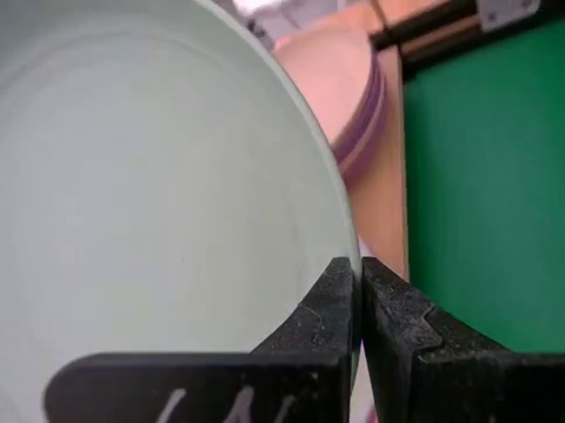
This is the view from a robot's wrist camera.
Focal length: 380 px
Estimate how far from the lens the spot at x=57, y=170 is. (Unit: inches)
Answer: 6.1 in.
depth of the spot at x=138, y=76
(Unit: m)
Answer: 0.137 m.
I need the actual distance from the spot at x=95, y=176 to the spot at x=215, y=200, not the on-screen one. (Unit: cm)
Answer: 5.1 cm.
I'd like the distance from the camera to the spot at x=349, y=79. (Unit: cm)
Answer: 30.4 cm.
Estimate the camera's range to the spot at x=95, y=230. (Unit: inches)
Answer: 6.0 in.
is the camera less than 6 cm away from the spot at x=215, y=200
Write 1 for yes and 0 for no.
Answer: 0
